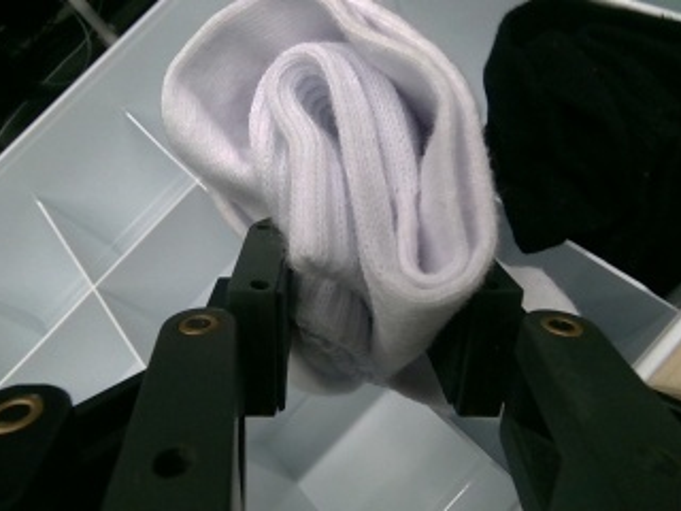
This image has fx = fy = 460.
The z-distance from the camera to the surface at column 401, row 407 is 18.4 cm.
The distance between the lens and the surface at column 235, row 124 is 9.6 cm.
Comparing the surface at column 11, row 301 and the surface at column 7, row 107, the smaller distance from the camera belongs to the surface at column 11, row 301.
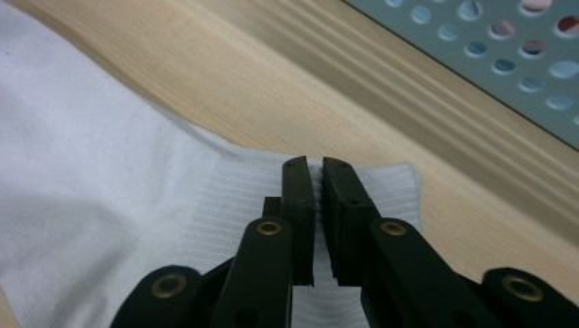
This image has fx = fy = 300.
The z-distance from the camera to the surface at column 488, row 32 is 12.6 cm.
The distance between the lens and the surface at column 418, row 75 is 15.8 cm.
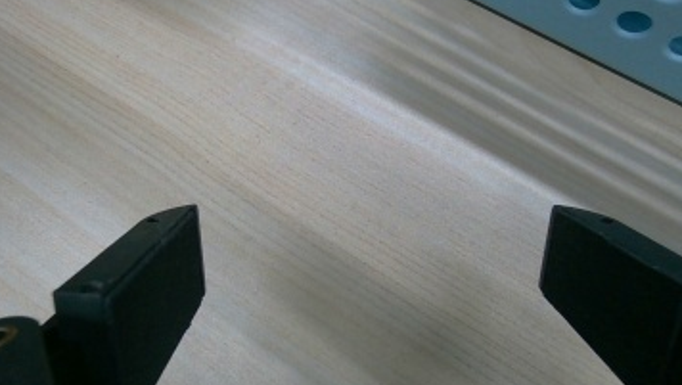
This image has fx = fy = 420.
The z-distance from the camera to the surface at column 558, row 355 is 11.9 cm.
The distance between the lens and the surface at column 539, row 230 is 12.8 cm.
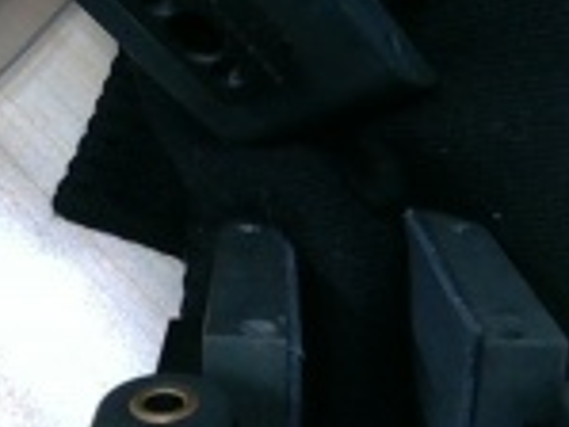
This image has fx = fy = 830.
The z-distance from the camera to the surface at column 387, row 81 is 8.1 cm.
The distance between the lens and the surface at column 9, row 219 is 13.2 cm.
